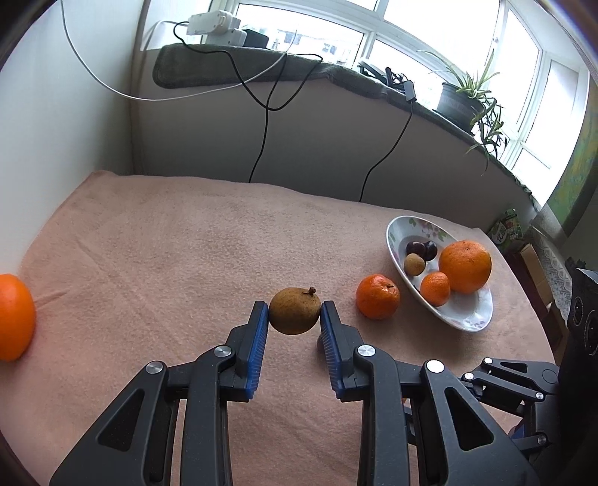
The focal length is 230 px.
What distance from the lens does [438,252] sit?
0.286 meters

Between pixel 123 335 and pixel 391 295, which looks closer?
pixel 123 335

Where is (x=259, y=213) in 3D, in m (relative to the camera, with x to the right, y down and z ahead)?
(-0.040, -0.040, 0.259)

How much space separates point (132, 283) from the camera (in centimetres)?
15.7

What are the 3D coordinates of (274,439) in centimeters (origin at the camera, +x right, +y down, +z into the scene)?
(-1.2, 12.0, 10.8)

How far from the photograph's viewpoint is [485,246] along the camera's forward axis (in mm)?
389

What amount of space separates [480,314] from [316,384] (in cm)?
21.6

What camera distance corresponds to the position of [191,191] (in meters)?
0.261

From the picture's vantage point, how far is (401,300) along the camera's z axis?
0.221 m

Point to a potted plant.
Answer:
(467, 97)

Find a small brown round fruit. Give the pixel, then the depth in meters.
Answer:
(294, 310), 0.115 meters

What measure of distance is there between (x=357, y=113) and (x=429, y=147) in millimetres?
205

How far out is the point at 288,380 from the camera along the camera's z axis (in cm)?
14.2

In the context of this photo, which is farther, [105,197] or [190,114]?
[190,114]

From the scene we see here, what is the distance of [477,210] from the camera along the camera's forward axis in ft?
1.991

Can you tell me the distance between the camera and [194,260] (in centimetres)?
19.4

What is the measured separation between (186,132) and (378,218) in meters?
0.369

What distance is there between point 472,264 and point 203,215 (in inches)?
12.36

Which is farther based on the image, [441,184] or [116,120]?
[441,184]
